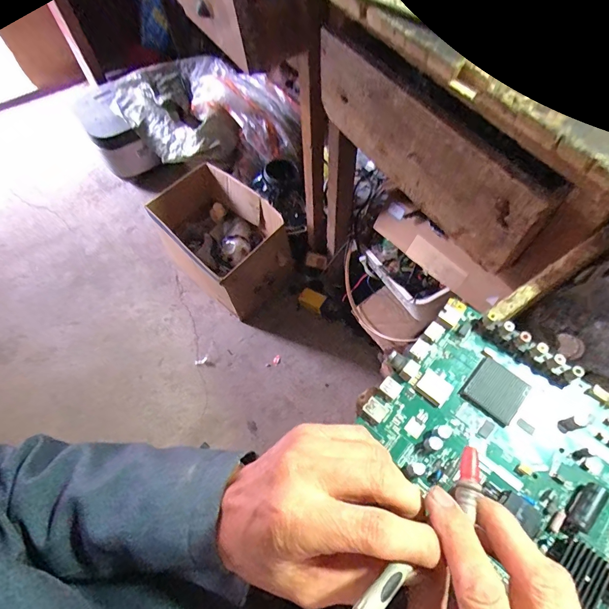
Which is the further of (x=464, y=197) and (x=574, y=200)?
(x=464, y=197)

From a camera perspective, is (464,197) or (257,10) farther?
(257,10)

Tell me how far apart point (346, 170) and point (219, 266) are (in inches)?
20.25

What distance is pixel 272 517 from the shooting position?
18.5cm

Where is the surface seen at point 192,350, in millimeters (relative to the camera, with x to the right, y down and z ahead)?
(-338, 139, 1105)

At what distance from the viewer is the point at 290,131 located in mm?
1262

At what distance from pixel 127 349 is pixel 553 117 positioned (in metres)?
1.138

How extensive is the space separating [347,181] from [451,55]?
48.9cm

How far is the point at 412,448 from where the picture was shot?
0.892 feet

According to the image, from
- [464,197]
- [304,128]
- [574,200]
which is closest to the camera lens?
[574,200]

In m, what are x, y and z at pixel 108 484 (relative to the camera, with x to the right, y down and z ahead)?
(-0.141, 0.130, 0.264)

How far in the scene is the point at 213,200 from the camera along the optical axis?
1.203 m

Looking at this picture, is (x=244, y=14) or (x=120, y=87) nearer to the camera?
(x=244, y=14)

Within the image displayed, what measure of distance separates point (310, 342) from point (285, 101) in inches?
32.09

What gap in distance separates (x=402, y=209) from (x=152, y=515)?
71.4 centimetres

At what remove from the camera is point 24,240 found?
3.960 feet

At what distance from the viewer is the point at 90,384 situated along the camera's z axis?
106.3 cm

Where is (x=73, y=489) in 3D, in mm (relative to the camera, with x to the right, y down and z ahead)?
(-167, 134, 264)

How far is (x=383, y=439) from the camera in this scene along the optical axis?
0.275m

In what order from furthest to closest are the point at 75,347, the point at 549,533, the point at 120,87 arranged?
the point at 120,87, the point at 75,347, the point at 549,533

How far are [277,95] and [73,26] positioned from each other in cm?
119.8

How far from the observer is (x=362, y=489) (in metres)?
0.193

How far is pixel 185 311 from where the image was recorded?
3.819 feet
